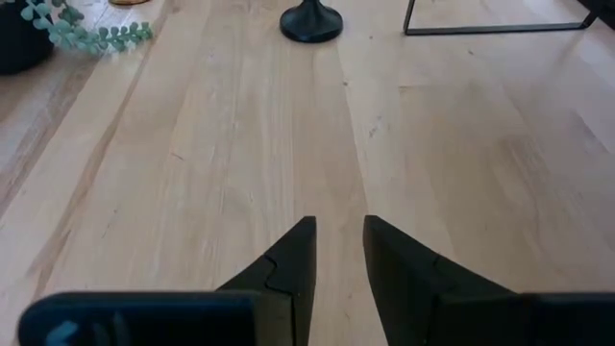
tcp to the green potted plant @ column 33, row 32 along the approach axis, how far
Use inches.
8.3

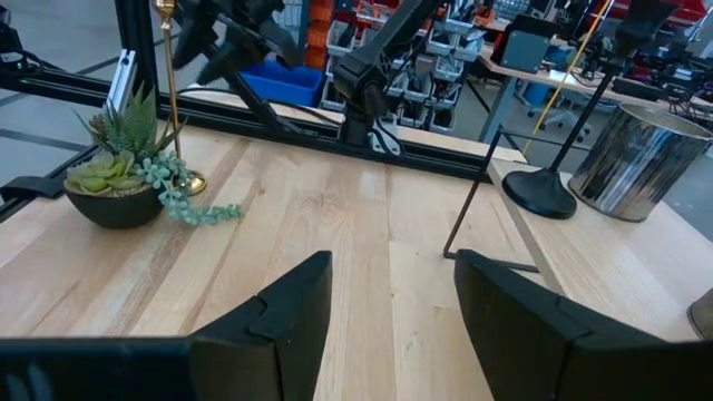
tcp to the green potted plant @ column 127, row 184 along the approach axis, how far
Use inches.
10.0

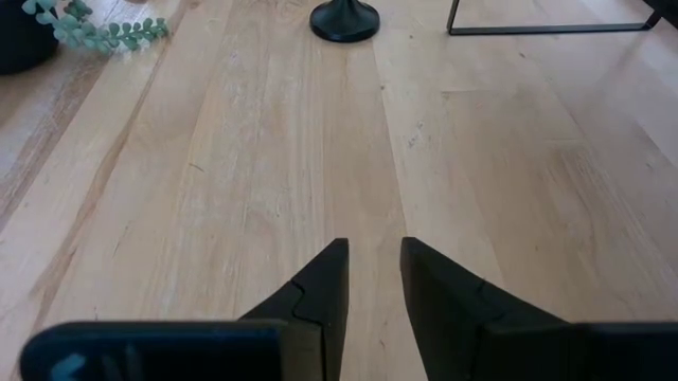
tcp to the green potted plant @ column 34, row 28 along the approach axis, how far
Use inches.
8.2

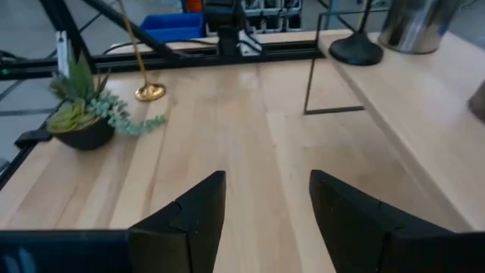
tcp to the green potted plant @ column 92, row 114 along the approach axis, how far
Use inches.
11.1

